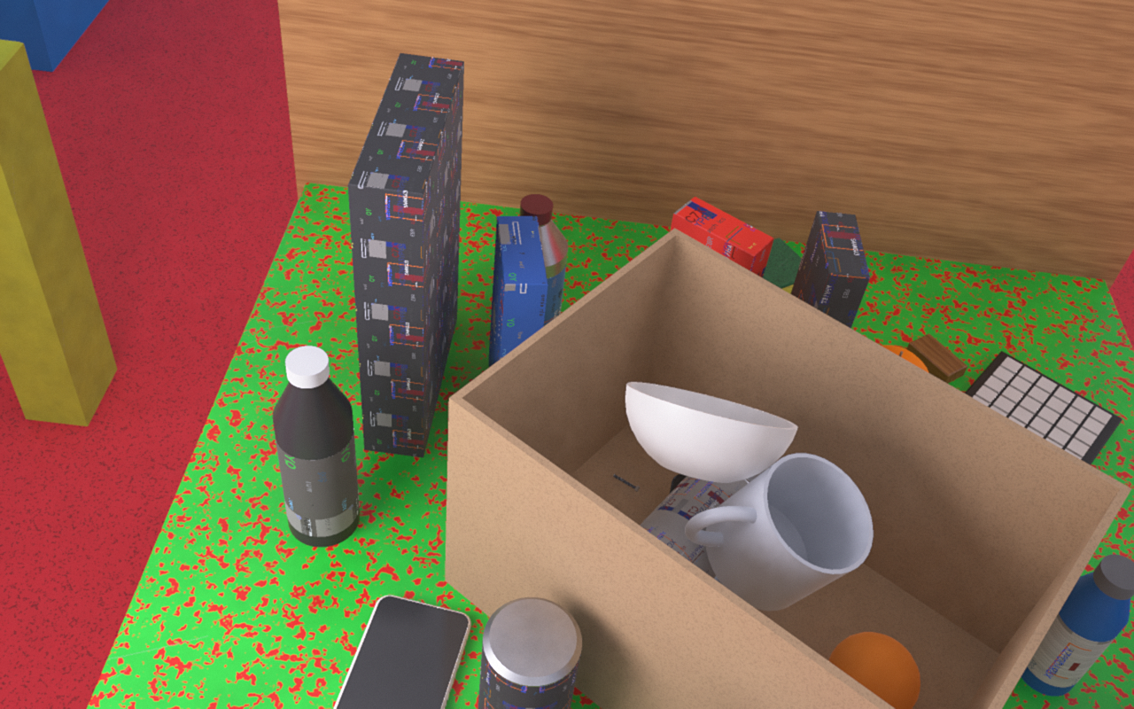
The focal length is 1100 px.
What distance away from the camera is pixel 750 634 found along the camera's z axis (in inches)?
25.55

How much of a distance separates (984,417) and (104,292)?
1726mm

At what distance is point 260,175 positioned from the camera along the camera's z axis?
2338 mm

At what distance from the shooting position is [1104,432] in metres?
1.058

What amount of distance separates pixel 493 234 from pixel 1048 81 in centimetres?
58.4

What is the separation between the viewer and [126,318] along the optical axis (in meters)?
2.007

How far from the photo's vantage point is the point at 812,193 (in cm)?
119.7

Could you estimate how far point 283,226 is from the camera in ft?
7.313

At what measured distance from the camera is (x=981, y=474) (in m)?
0.805

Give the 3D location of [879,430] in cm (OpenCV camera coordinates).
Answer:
(24.1, 5.8, 84.8)

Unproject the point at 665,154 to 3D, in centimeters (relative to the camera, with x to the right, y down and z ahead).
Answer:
(10.6, -21.4, 117.7)

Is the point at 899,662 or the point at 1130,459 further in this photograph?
the point at 1130,459

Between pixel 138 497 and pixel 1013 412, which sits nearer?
pixel 1013 412

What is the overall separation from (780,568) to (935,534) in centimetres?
20.5

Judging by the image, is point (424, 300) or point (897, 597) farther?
point (897, 597)

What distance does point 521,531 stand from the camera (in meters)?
0.766

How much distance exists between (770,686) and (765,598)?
101mm
